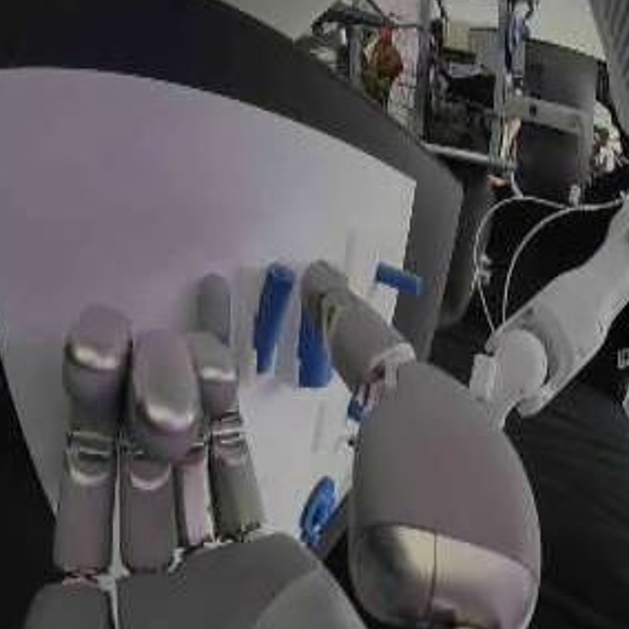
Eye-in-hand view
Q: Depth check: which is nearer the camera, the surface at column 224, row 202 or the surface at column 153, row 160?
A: the surface at column 153, row 160
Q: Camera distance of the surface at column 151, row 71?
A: around 9.2 centimeters
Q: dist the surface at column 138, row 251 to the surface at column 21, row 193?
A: around 4.9 centimeters
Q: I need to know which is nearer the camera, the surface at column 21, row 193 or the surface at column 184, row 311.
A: the surface at column 21, row 193
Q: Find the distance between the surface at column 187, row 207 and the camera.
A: around 11.9 centimeters
